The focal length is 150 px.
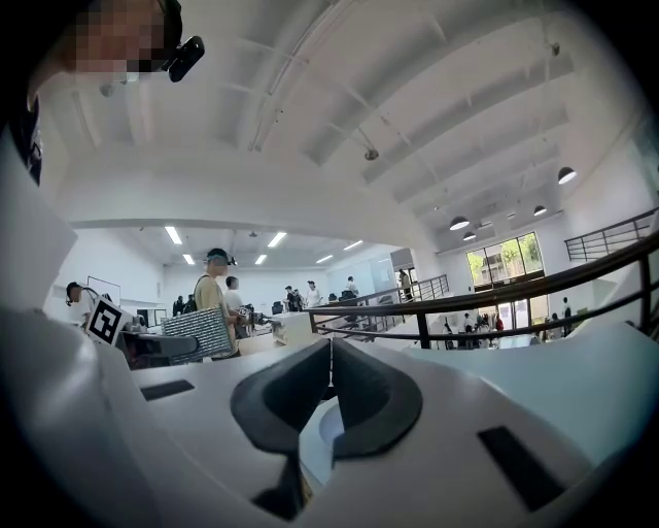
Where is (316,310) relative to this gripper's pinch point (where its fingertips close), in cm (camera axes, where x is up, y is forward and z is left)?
(-50.9, 171.7, 16.1)

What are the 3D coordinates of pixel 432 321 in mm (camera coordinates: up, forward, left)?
(-1779, 4187, -3197)

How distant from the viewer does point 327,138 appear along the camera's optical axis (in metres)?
2.448

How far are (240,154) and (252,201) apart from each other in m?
0.936

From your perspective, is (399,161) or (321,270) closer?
(399,161)

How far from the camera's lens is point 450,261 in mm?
5915

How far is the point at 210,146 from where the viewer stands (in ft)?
5.499

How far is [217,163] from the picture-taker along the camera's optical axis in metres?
1.728

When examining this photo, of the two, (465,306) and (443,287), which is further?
(443,287)

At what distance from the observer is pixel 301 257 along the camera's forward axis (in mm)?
6389

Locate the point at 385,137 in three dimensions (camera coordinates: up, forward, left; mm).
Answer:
(2527, 2504, -1098)

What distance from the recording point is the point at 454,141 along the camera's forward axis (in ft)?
7.814

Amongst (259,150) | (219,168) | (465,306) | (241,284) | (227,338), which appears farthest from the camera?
(241,284)

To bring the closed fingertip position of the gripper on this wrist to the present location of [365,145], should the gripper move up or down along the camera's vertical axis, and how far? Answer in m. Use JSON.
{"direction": "up", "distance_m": 1.801}

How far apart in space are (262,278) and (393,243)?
4973 mm

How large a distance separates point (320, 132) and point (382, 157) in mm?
1524

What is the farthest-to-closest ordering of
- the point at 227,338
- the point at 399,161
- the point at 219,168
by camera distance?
the point at 399,161 → the point at 219,168 → the point at 227,338

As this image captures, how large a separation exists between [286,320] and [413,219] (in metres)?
5.783

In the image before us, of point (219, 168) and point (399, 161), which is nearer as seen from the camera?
point (219, 168)

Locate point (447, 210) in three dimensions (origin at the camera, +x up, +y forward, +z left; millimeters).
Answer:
(2041, 4955, -4464)

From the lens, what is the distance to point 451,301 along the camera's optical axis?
74.5cm

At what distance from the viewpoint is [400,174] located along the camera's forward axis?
140.39 inches

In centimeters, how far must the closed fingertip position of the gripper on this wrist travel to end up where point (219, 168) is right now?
267.3

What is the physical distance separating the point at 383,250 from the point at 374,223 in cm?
250.4

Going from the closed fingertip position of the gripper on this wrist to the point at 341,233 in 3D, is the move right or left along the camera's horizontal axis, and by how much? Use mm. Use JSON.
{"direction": "right", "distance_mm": 210}

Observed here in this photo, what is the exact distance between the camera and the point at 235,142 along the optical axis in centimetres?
192.4

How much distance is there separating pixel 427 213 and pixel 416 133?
342.3 centimetres
